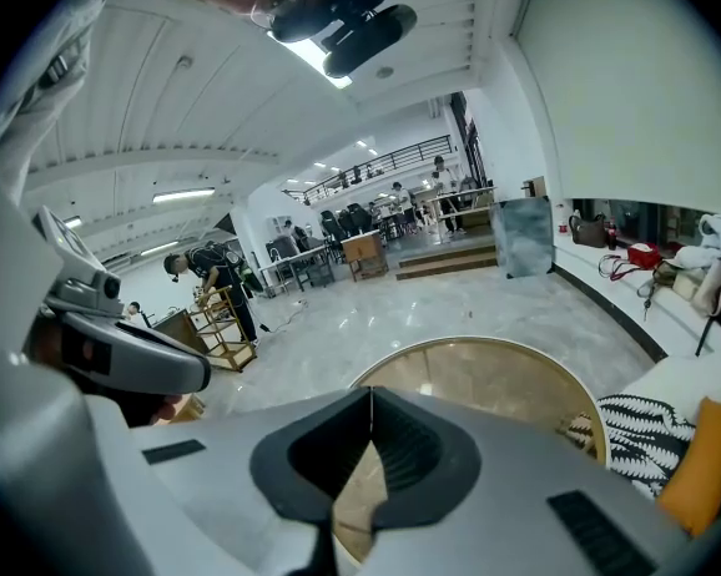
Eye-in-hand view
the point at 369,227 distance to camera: 12.0 ft.
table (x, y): 513,383
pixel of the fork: No fork in view.
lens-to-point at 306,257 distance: 11.7 ft.
